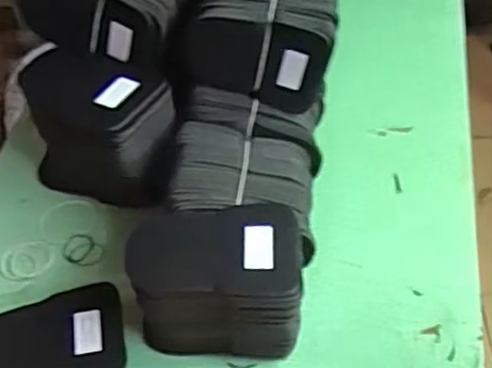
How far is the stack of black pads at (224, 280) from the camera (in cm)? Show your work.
Endpoints: (124, 266), (302, 266)
Physical size: about 15.6 cm
Apparent size = 302 - 124 = 178 px
Focal length: about 640 px
Distance from the camera = focal length * physical size / apparent size = 640 * 15.6 / 178 = 56.1 cm
